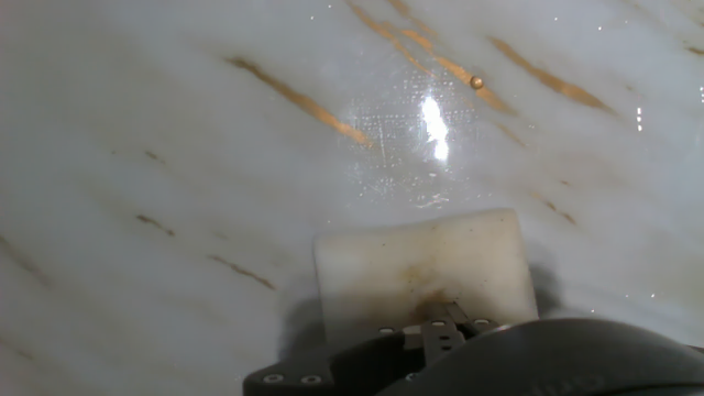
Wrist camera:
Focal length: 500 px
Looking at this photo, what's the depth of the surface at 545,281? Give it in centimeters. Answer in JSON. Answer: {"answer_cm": 25.9}
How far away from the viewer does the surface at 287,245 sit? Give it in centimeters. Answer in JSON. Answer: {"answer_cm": 26.3}
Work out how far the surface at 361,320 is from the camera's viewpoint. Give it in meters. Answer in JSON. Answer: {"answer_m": 0.233}
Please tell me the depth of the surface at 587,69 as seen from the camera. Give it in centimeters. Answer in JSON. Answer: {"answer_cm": 26.2}
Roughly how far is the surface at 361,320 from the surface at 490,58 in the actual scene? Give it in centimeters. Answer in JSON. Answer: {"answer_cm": 15.1}
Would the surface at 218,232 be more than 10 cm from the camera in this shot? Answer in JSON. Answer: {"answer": true}
